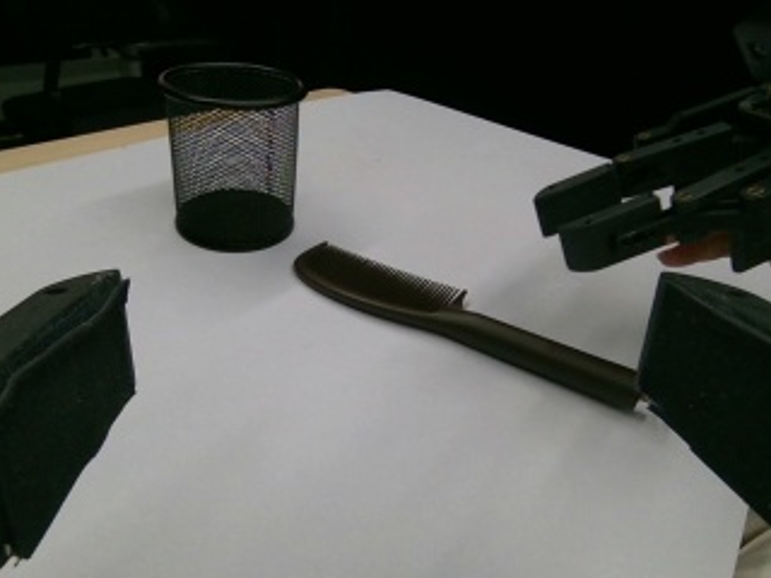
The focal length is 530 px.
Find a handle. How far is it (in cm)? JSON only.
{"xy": [574, 367], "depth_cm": 26.3}
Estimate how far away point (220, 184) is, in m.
0.316
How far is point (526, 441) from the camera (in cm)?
24.0
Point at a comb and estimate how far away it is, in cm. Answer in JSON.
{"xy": [365, 282], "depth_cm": 32.0}
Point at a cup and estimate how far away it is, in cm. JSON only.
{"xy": [237, 121], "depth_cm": 29.4}
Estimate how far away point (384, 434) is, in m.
0.235
